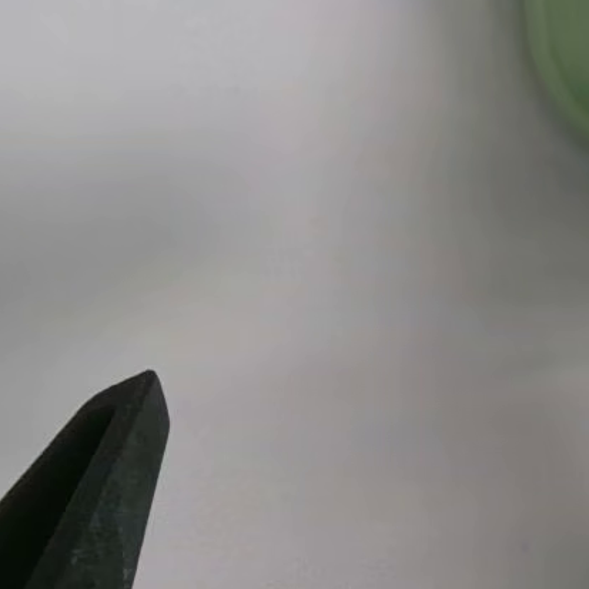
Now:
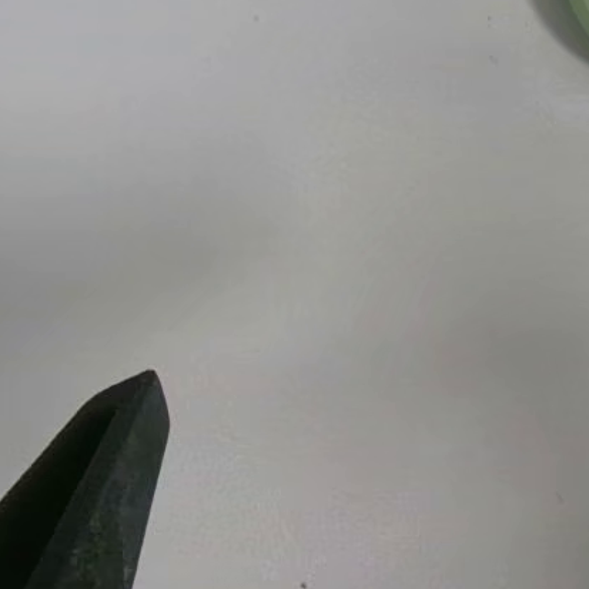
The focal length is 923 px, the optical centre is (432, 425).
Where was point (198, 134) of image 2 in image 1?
[181, 198]
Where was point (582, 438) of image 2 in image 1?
[547, 488]
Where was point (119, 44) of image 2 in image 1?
[105, 113]
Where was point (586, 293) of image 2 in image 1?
[553, 350]
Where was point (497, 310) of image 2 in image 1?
[466, 366]
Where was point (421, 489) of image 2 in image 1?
[390, 536]
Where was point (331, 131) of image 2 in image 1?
[308, 196]
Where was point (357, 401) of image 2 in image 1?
[329, 452]
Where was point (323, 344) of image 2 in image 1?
[297, 398]
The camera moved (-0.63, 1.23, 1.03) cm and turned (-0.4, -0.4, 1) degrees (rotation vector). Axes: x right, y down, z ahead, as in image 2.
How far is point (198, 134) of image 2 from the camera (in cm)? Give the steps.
Match in image 1: (181, 198)
Lens distortion: small
With the camera's turn undone = (181, 198) rotated by (0.4, 0.4, -1) degrees = (184, 196)
Shift in y = 196 − 134 = 62 px
Pixels from centre = 196 − 425 = -229 px
Depth = (focal length × move down − pixels from centre × move ahead) / shift = (923 × 1.23 − (-229) × 1.03) / 62 = (1135.29 − (-235.87)) / 62 = 1371.16 / 62 = 22.1 cm
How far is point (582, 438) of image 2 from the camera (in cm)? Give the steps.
Match in image 1: (547, 488)
Lens distortion: small
With the camera's turn undone = (547, 488) rotated by (0.4, 0.4, -1) degrees = (555, 480)
Shift in y = 480 − 438 = 42 px
Pixels from centre = 480 − 425 = 55 px
Depth = (focal length × move down − pixels from centre × move ahead) / shift = (923 × 1.23 − 55 × 1.03) / 42 = (1135.29 − 56.65) / 42 = 1078.64 / 42 = 25.7 cm
